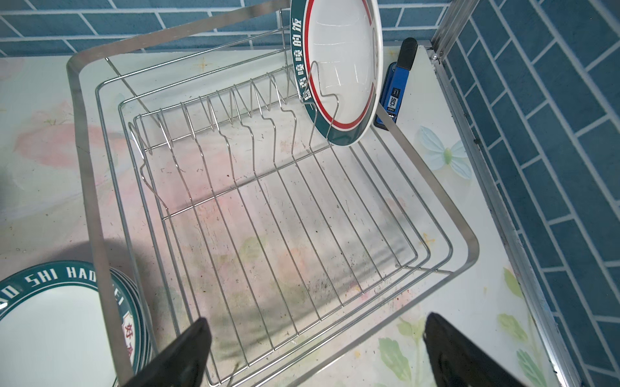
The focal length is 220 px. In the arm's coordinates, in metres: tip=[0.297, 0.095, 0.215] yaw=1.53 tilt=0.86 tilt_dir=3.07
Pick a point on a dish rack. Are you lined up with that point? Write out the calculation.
Dish rack: pixel (287, 223)
Spot straight below the gripper: (307, 308)
Gap right in the image ≈ -0.030 m
Gap up in the image ≈ 0.106 m
Image right, in the arm's axes = (cos(yaw), sin(yaw)) = (cos(1.53), sin(1.53)) = (0.041, 0.999)
Image up, in the arm's axes = (-sin(yaw), cos(yaw)) = (-0.999, 0.041)
Move = gap right × image right + gap up × image up = -0.030 × (0.041, 0.999) + 0.106 × (-0.999, 0.041) = (-0.107, -0.026) m
New position = tip + move = (0.297, 0.095) + (-0.107, -0.026) = (0.190, 0.069) m
Length of the move = √((-0.107)² + (-0.026)²) = 0.110 m
Lined up (within 0.02 m)? 0.110 ≥ 0.02, so no
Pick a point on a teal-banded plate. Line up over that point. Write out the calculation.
Teal-banded plate: pixel (65, 364)
Spot straight below the gripper: (307, 308)
Gap right in the image ≈ -0.277 m
Gap up in the image ≈ -0.053 m
Image right, in the arm's axes = (cos(yaw), sin(yaw)) = (cos(1.53), sin(1.53)) = (0.041, 0.999)
Image up, in the arm's axes = (-sin(yaw), cos(yaw)) = (-0.999, 0.041)
Move = gap right × image right + gap up × image up = -0.277 × (0.041, 0.999) + (-0.053) × (-0.999, 0.041) = (0.042, -0.279) m
New position = tip + move = (0.297, 0.095) + (0.042, -0.279) = (0.339, -0.184) m
Length of the move = √(0.042² + (-0.279)²) = 0.282 m
Lined up before moving (within 0.02 m)? 0.282 ≥ 0.02, so no
